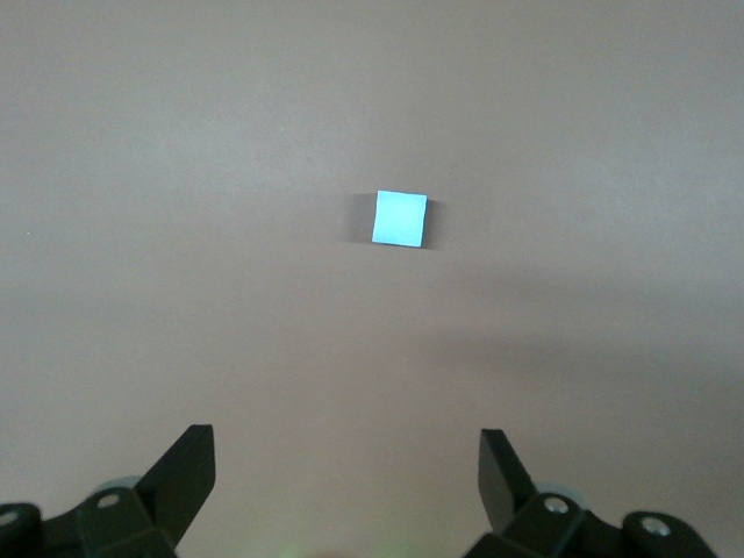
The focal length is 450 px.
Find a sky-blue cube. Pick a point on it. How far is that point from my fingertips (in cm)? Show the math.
Where the fingertips would meet: at (347, 454), depth ≈ 16.4 cm
Sky-blue cube: at (399, 217), depth ≈ 53.8 cm
Forward = object depth - fingertip depth = 53.8 - 16.4 = 37.4 cm
Right of the fingertips ≈ 3.9 cm
Down from the fingertips ≈ -14.1 cm
Straight-line distance = √(forward² + right² + down²) = √(37.4² + 3.9² + (-14.1)²) = 40.2 cm
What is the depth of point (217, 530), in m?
0.67
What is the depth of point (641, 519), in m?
0.10
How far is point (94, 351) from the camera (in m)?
0.64
